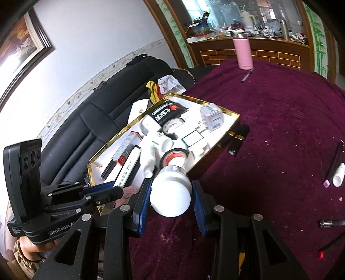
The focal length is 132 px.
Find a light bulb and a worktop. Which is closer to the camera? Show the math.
Light bulb: pixel (171, 194), depth ≈ 9.0 cm
Worktop: pixel (280, 129), depth ≈ 20.8 cm
Depths: 9.0 < 20.8
Closer to the camera: light bulb
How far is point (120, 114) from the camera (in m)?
1.040
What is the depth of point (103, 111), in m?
0.958
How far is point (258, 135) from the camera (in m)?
0.226
